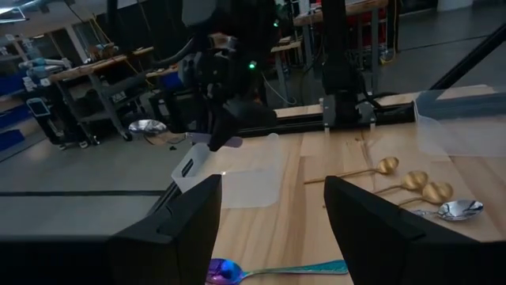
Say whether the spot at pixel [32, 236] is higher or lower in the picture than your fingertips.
The spot at pixel [32, 236] is lower in the picture.

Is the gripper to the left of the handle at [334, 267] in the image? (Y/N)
Y.

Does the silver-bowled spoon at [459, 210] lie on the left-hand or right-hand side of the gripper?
Easy: right.

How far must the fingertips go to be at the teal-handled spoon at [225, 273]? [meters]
About 0.282 m straight-line.

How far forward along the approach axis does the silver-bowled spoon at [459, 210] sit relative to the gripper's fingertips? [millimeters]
About 202 mm, forward only.

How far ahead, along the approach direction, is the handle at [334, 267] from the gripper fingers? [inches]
6.3 in forward.

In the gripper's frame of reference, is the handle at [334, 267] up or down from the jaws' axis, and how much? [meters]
Go 0.208 m down.

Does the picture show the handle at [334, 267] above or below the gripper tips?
The handle at [334, 267] appears below the gripper tips in the picture.

